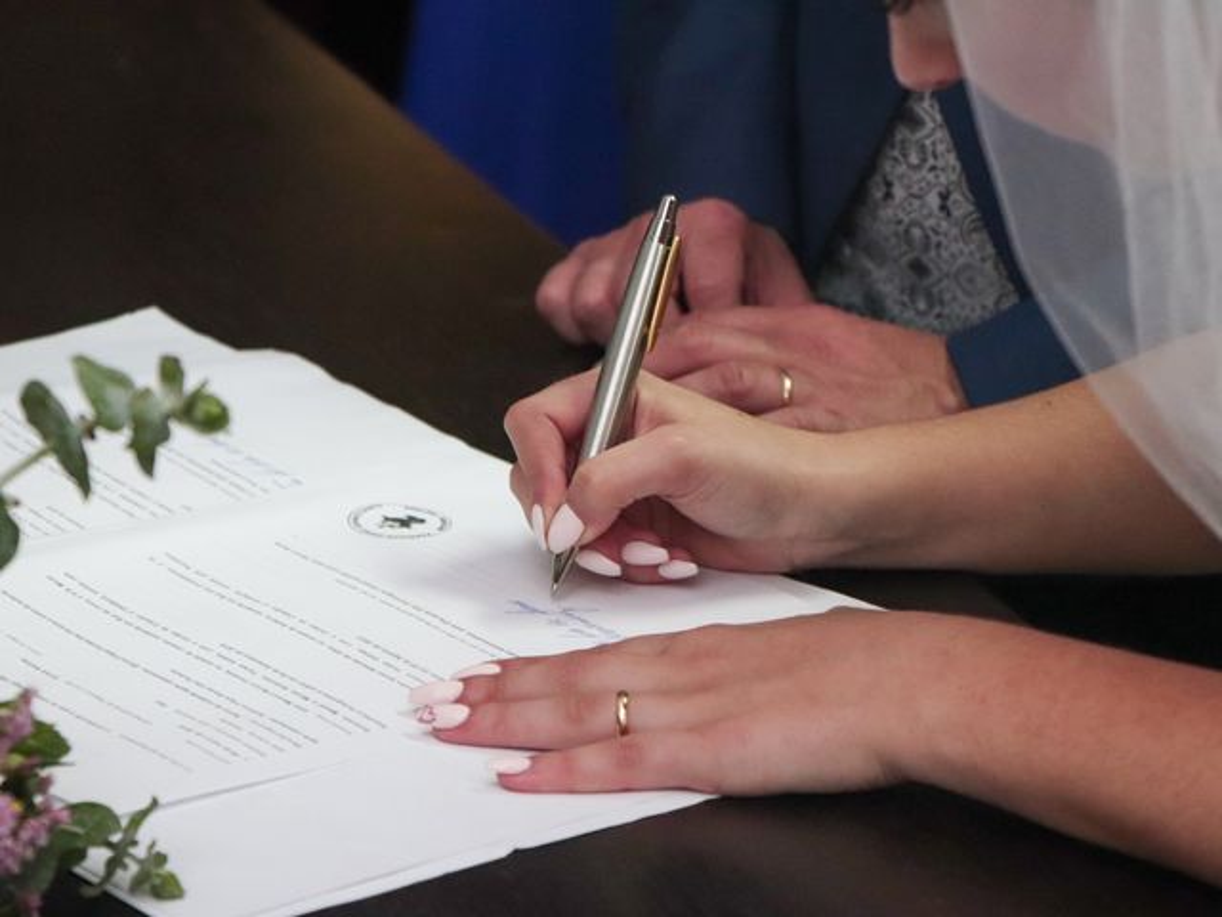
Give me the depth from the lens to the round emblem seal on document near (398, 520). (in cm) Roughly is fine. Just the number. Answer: 114
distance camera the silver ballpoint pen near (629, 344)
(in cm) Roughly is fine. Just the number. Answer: 112
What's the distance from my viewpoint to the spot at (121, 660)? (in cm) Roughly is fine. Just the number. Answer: 104
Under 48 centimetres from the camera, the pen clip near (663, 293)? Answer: no
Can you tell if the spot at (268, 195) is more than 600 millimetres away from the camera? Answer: yes
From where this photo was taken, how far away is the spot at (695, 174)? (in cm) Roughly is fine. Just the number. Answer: 152
